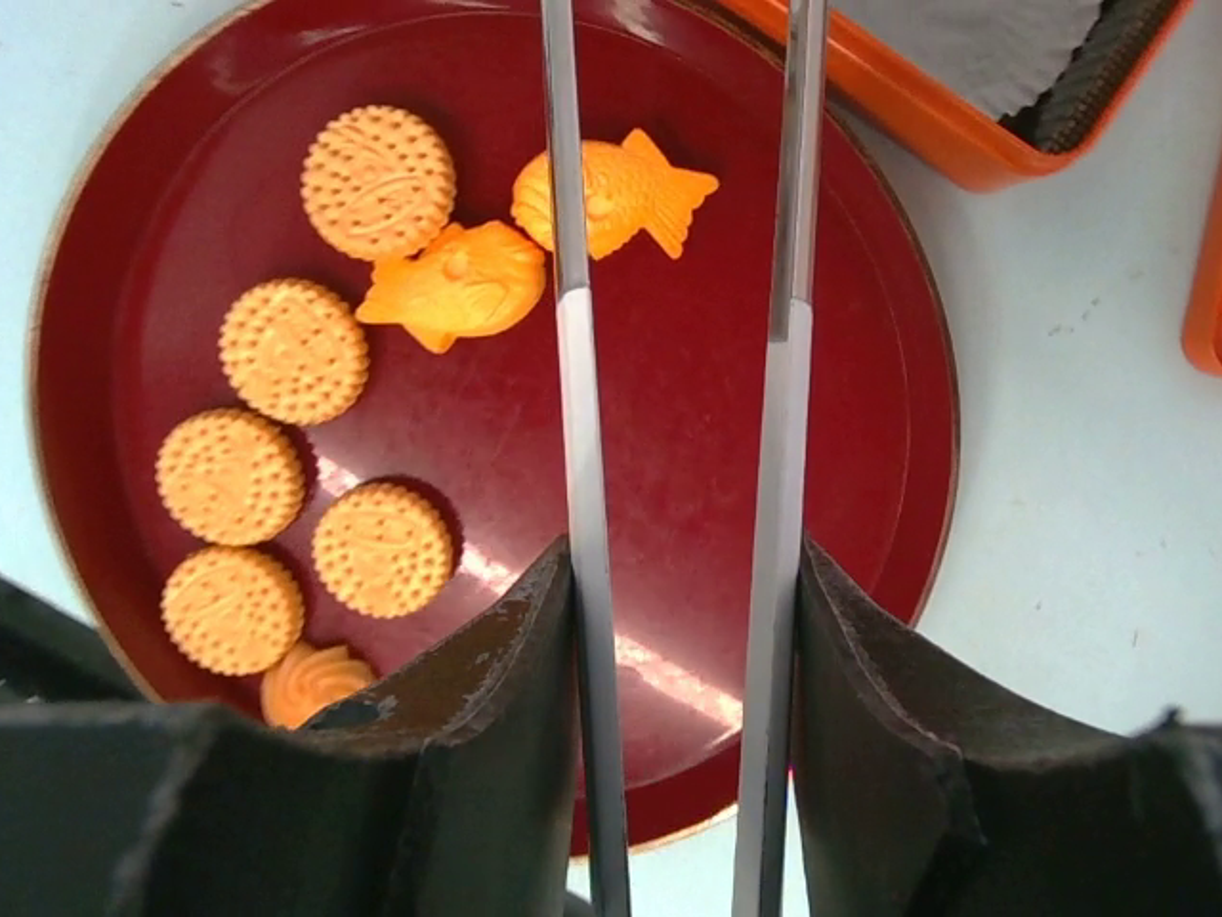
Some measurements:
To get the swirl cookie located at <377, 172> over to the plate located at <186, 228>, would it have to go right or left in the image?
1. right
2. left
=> 2
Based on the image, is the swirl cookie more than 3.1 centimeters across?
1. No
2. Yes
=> 2
